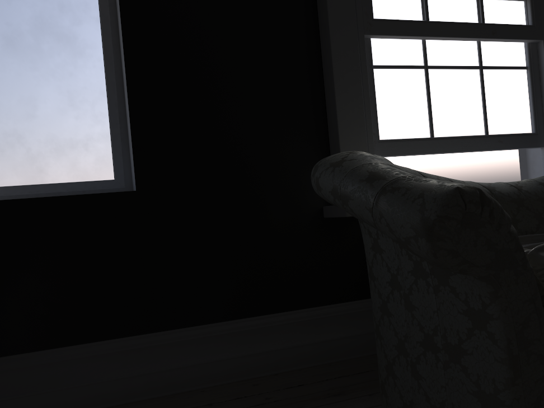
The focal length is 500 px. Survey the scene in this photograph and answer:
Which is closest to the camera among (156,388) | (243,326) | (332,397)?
(332,397)

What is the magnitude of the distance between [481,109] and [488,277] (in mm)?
2315

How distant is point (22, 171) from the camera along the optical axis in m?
2.76

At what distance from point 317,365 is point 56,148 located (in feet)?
6.35

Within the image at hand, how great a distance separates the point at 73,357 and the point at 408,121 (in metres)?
2.34

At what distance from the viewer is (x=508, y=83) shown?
336 centimetres

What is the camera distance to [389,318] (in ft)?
6.13

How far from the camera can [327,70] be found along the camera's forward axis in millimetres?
2907

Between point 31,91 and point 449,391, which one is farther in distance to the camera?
point 31,91

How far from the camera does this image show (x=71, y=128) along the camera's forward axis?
285 cm

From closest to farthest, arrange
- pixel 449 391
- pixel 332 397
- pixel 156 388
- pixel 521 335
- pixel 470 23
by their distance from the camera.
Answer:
pixel 521 335 < pixel 449 391 < pixel 332 397 < pixel 156 388 < pixel 470 23

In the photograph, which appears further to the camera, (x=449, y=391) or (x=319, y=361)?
(x=319, y=361)

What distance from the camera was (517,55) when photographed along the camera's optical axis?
11.2 ft

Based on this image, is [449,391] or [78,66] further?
[78,66]

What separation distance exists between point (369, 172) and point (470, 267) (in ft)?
1.49

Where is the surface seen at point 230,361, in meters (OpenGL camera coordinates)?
(-0.22, -0.86, -2.70)

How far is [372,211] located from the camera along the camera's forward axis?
1.46m

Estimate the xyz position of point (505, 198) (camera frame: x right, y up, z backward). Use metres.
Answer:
(1.20, 0.03, -2.54)

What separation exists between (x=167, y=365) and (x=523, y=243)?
1879 mm

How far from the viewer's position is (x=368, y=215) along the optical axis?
150 centimetres

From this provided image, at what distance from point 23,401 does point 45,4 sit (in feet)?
6.98

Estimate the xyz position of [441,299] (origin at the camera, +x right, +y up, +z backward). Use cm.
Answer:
(52, -29, -152)

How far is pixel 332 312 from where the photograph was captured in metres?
2.91
